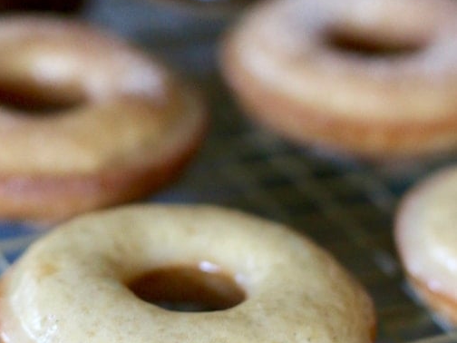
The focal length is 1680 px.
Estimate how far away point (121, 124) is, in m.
0.413
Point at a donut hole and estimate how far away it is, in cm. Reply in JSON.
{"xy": [189, 289], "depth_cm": 37.6}
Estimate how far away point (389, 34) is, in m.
0.469
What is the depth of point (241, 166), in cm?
44.5
